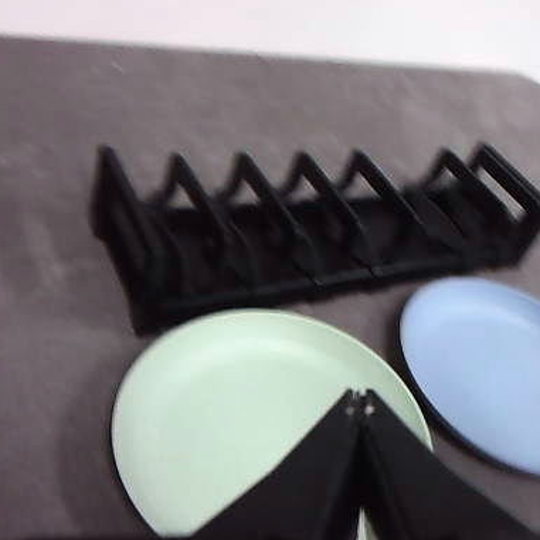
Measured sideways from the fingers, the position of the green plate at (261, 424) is 6.5 cm left.
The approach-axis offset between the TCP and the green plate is 25.2 cm.
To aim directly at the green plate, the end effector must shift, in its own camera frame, down.
